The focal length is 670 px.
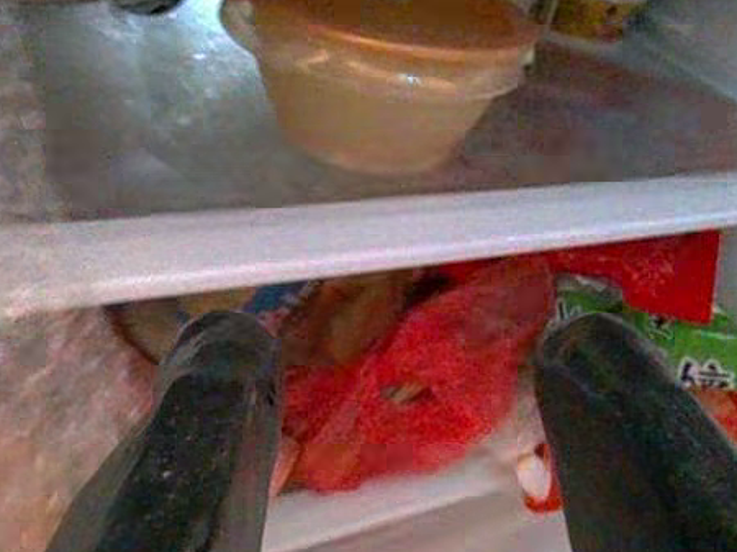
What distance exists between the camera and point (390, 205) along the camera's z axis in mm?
237

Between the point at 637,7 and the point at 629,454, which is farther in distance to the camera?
the point at 637,7

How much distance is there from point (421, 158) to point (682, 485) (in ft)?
0.695

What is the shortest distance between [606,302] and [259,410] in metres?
0.337

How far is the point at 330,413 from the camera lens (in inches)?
14.85

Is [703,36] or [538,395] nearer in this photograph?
[538,395]

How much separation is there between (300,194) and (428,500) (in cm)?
24.0

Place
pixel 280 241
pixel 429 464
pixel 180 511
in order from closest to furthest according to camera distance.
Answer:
1. pixel 180 511
2. pixel 280 241
3. pixel 429 464

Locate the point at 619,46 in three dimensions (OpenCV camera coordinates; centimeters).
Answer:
(17.1, -15.6, 45.9)

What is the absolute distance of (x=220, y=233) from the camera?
19.5 centimetres

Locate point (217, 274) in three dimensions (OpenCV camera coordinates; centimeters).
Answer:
(-4.0, 0.0, 17.4)

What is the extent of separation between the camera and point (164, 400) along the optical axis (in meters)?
0.071

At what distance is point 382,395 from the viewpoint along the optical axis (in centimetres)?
37.6

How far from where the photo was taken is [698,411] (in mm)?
73

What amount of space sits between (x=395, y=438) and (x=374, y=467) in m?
0.023

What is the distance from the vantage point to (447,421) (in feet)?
1.239

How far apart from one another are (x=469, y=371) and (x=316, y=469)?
0.343ft

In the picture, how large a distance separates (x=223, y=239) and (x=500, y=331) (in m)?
0.217

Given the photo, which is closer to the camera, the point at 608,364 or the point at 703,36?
the point at 608,364

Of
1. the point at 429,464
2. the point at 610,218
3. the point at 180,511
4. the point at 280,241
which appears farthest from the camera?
the point at 429,464

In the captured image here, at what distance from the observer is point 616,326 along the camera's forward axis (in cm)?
9.6

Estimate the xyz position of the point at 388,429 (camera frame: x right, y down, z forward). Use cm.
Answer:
(1.1, 8.9, 37.8)

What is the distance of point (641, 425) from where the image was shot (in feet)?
0.230
